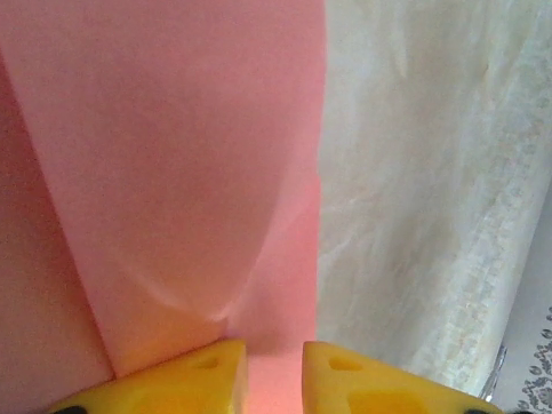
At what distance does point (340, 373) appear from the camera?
0.246ft

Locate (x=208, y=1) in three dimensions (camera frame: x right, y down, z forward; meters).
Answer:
(-0.010, -0.030, 0.065)

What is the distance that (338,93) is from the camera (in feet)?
0.338

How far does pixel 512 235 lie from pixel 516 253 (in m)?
0.060

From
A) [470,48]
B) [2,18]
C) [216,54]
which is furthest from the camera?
[470,48]

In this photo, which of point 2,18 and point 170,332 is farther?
point 170,332

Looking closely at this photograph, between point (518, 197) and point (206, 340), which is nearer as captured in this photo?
point (206, 340)

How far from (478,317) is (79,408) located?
14.09 inches

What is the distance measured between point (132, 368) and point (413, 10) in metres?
0.111

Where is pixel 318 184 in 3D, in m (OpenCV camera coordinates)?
(0.010, -0.005, 0.104)

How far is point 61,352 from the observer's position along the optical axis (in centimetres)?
6.3

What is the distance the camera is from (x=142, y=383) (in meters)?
0.072

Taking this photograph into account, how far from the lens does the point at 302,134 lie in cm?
9.4

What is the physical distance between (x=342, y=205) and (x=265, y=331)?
1.56 inches

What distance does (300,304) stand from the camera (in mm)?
111

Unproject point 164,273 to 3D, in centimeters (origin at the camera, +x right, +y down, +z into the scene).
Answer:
(-1.8, 1.1, 7.4)

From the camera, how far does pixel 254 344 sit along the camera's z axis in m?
0.099

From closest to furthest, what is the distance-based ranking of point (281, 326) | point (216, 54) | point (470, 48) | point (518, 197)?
point (216, 54) → point (281, 326) → point (470, 48) → point (518, 197)

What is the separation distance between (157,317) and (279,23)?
55mm

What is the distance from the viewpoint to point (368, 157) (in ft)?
0.408

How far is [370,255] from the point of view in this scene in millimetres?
146

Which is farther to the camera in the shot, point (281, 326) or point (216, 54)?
point (281, 326)

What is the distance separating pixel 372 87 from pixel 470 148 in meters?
0.111
